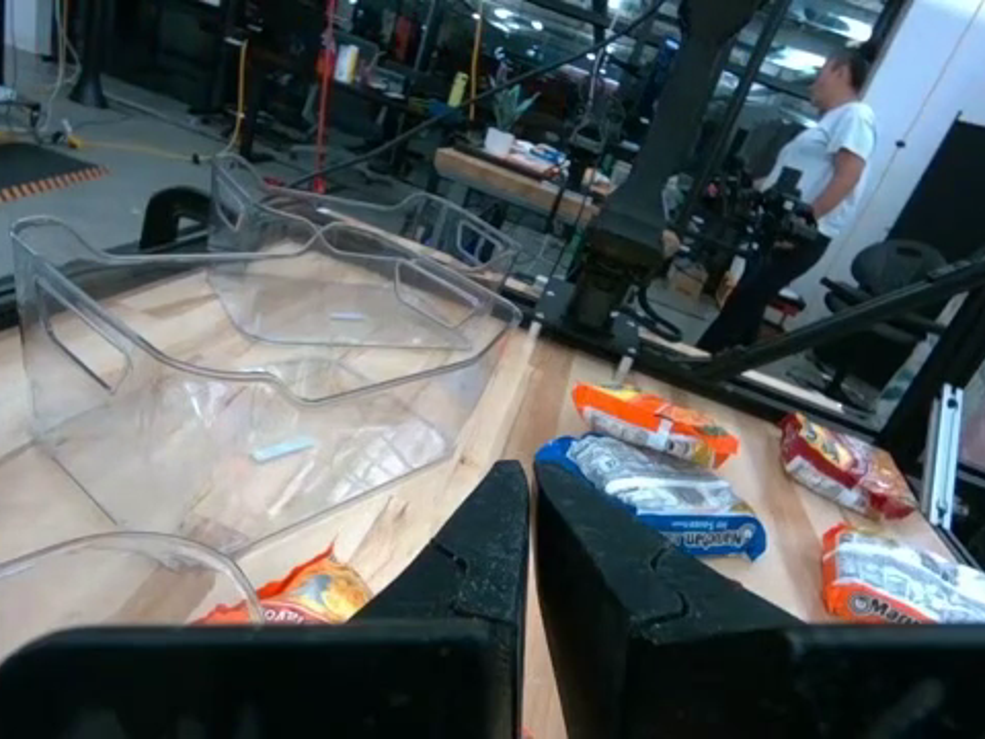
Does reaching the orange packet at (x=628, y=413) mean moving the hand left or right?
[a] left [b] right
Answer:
b
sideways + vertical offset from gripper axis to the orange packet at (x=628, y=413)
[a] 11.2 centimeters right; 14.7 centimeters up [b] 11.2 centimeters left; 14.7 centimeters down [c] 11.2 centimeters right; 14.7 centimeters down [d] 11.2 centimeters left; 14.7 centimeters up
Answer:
c
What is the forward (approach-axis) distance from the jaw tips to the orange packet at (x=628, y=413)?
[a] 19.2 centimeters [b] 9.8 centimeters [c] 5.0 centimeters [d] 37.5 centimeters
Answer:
d
